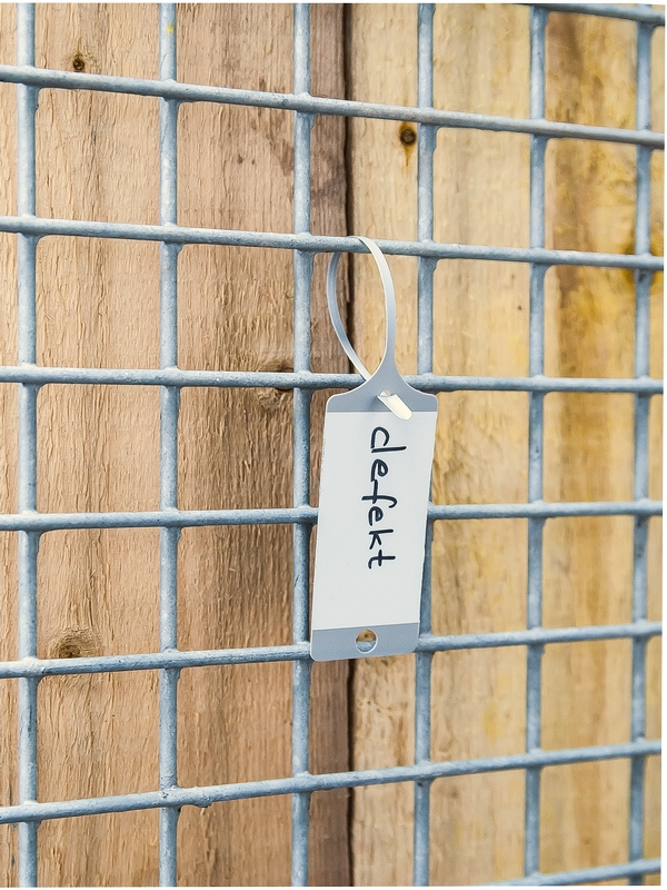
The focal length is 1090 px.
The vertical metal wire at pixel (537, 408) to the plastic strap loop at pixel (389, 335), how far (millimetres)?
84 mm
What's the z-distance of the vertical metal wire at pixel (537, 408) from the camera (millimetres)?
436 mm
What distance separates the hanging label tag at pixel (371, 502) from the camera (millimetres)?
389 mm
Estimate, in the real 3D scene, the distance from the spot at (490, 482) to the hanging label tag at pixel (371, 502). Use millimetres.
121 mm
